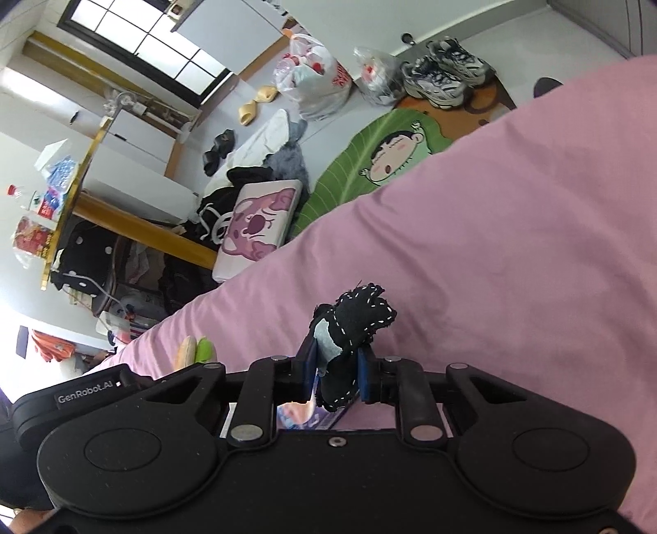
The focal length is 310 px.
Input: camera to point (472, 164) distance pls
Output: 18.6 centimeters
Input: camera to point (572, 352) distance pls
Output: 11.8 centimeters
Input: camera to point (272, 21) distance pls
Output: 145.9 centimeters
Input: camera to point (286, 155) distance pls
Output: 111.8 centimeters
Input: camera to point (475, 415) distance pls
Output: 6.1 centimeters
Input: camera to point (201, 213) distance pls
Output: 106.4 centimeters
